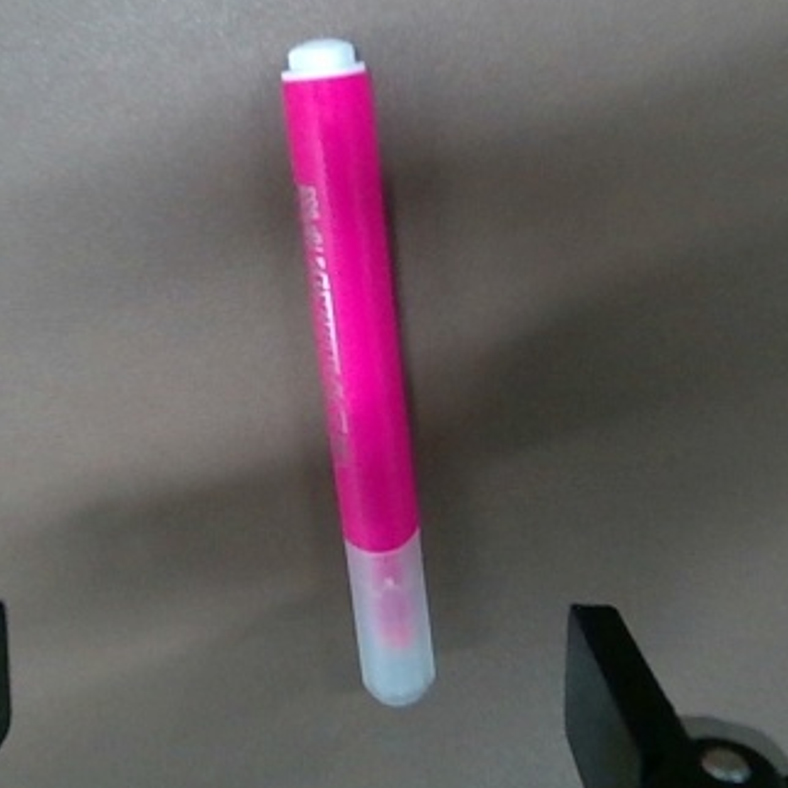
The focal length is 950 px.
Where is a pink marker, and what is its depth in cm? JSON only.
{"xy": [329, 108], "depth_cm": 16.0}
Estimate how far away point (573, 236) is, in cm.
17.9
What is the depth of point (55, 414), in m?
0.186
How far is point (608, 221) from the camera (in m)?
0.179
